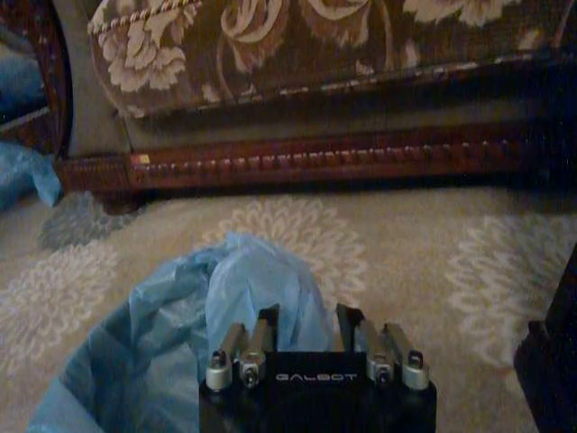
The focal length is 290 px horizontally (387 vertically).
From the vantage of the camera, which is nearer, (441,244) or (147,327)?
(147,327)

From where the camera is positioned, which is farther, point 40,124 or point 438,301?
point 40,124

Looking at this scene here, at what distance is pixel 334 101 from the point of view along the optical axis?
0.66 m

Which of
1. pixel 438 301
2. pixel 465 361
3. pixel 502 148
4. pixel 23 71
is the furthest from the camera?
pixel 23 71

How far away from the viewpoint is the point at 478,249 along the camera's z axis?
0.61m

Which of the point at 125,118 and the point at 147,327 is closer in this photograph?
the point at 147,327

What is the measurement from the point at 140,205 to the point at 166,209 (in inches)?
4.56

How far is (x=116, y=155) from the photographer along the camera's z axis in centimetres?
81.4

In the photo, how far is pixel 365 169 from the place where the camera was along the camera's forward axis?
2.307 feet

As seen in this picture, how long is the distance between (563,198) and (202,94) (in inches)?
32.75

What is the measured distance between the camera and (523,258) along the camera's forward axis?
0.58 metres

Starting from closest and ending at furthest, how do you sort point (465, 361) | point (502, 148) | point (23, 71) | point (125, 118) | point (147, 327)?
point (147, 327)
point (465, 361)
point (502, 148)
point (125, 118)
point (23, 71)

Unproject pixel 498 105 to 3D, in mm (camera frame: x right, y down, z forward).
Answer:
(431, -186, 610)

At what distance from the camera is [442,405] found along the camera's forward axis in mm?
426

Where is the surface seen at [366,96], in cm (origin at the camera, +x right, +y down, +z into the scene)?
(16.4, -20.9, 64.4)

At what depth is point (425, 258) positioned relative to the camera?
2.039 feet

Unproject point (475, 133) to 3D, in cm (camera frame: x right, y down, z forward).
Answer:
(40.1, -14.8, 63.7)

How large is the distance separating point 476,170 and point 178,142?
731 mm

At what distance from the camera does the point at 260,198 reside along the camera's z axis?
2.851 feet

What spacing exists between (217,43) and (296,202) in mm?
376

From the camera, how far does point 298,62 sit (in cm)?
54.9

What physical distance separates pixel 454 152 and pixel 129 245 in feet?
2.80

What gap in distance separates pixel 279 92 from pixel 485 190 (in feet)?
1.81
